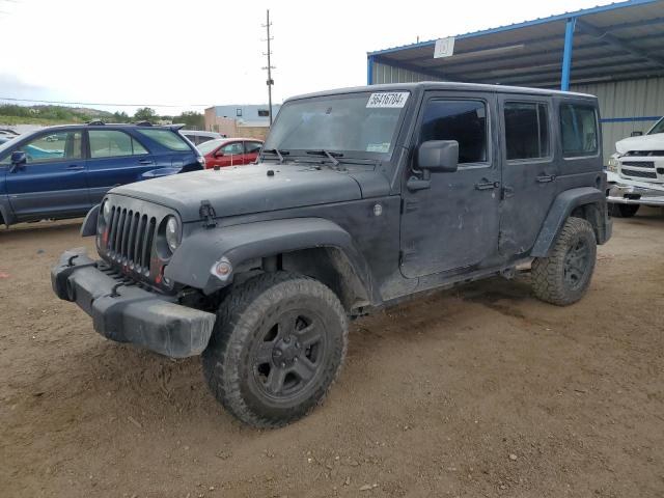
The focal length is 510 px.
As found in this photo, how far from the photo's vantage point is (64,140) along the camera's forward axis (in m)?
7.75

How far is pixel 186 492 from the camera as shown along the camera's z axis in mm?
2354

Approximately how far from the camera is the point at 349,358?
3674 mm

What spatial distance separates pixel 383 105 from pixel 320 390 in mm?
1874

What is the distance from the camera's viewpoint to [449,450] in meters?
2.63

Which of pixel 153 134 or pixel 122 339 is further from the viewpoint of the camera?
pixel 153 134

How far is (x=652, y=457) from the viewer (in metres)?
2.56

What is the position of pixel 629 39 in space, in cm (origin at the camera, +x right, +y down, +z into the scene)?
(767, -539, 1327)

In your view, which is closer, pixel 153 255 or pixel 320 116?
pixel 153 255

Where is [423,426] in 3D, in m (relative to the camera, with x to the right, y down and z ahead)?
(0.51, 0.98, 2.84)

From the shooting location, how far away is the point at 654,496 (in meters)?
2.29

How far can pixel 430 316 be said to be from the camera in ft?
14.7

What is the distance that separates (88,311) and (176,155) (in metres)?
6.11

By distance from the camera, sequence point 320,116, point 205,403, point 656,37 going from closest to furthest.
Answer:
point 205,403, point 320,116, point 656,37

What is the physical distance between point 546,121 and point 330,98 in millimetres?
1874

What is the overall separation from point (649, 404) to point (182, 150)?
24.6ft

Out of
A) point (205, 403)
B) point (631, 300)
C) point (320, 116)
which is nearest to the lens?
point (205, 403)

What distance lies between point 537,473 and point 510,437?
11.9 inches

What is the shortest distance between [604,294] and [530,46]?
10.9 metres

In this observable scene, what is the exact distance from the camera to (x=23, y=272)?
580cm

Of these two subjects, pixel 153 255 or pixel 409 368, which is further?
pixel 409 368

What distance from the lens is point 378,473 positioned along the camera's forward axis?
8.07 ft

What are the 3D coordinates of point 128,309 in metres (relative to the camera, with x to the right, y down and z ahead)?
(-0.99, 0.29, 2.49)
